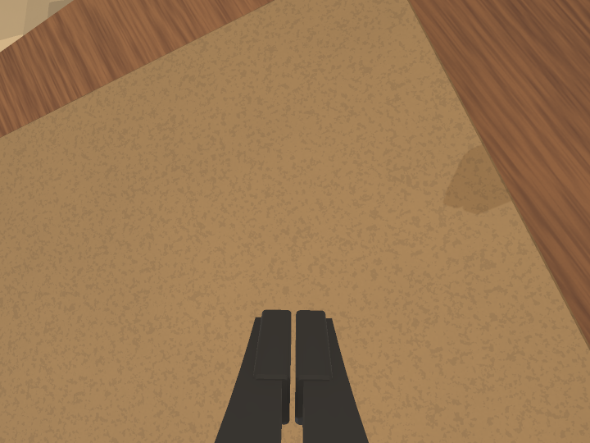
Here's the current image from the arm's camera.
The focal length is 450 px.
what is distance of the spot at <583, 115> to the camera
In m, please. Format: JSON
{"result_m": 0.176}

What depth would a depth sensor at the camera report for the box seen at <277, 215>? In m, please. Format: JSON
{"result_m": 0.135}

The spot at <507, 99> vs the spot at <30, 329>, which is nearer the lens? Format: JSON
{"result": "spot at <30, 329>"}

